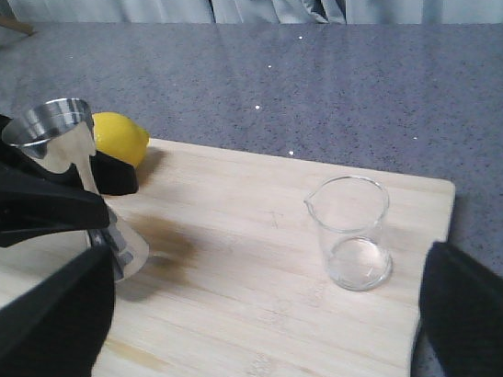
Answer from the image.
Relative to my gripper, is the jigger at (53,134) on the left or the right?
left

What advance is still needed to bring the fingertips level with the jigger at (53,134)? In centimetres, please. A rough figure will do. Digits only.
15

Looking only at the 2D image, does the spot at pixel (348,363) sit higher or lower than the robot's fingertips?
lower

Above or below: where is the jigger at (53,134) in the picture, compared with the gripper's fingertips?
above

